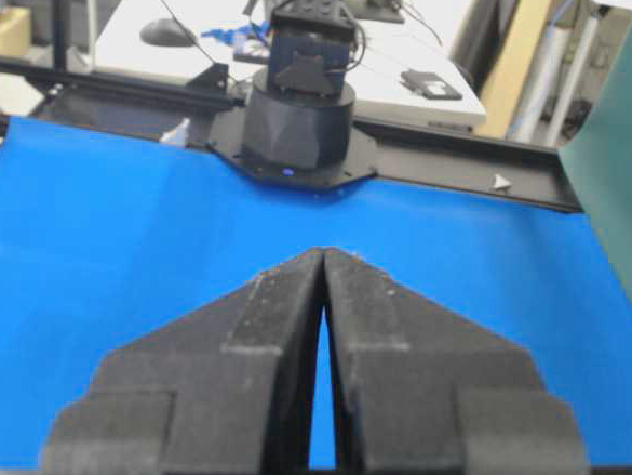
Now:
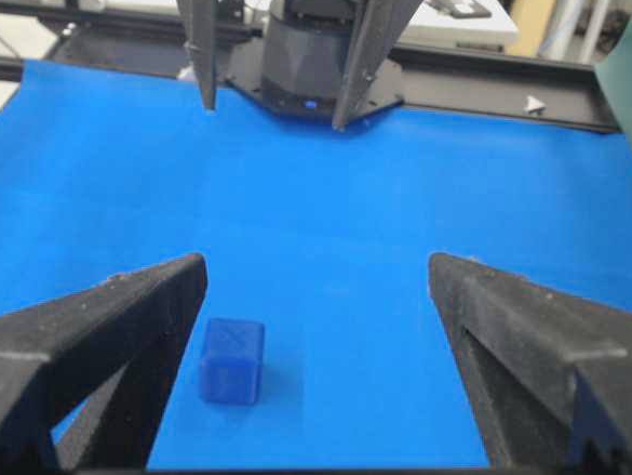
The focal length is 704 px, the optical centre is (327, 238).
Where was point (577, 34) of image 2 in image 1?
[543, 119]
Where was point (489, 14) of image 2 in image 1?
[460, 97]
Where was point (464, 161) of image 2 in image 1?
[433, 233]
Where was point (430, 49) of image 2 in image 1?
[404, 126]
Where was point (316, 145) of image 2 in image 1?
[292, 211]
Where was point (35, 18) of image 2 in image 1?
[22, 77]
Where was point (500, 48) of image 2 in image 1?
[470, 128]
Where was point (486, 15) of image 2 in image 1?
[457, 98]
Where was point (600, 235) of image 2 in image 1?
[561, 308]
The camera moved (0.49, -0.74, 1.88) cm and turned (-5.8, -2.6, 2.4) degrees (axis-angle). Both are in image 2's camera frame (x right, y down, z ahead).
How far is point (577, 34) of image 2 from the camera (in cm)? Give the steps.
Same point in image 1: (543, 119)
Lens distortion: small
Without the rotation = (543, 119) rotated by (5.8, 2.6, -2.4) degrees = (577, 32)
Parallax in y = 32 - 34 = -2 px, too small to triangulate
Estimated depth: about 211.5 cm
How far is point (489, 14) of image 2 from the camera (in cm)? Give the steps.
Same point in image 1: (460, 97)
Lens distortion: small
Without the rotation = (460, 97) rotated by (5.8, 2.6, -2.4) degrees = (490, 13)
Parallax in x = 490 - 489 = 1 px, too small to triangulate
Estimated depth: about 108.0 cm
